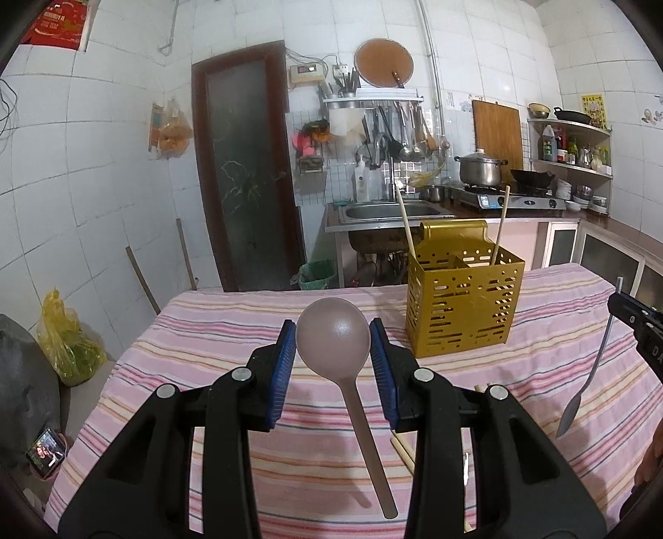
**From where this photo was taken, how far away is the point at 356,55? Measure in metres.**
approx. 1.178 m

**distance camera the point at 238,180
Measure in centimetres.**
approx. 152.1 cm

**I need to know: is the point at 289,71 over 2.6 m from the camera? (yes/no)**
no

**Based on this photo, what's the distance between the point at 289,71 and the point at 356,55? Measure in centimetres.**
approx. 42.4 cm

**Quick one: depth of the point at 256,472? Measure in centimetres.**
approx. 17.9 cm

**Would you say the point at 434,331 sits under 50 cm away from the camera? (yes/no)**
yes

